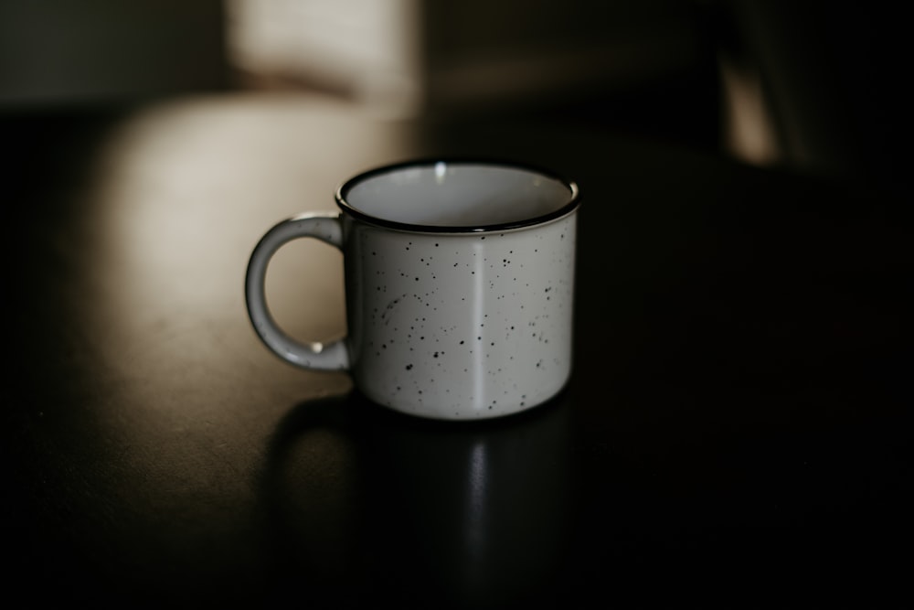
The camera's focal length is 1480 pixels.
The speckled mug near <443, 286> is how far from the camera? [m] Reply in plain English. The depth of the speckled mug near <443, 286> is 0.523m.
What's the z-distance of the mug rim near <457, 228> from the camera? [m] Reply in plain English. The estimated depth of the mug rim near <457, 228> from the camera is 0.512m.
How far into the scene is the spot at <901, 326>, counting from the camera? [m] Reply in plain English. The camera's distance to the spot at <901, 326> comes out to 0.631m.
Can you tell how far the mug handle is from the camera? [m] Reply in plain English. Relative to the camera, the mug handle sits at a depth of 0.562m.
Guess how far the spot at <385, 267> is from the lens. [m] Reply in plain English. The spot at <385, 267> has a depth from the camera of 0.528m.
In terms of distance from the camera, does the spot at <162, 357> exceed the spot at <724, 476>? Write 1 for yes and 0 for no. 1
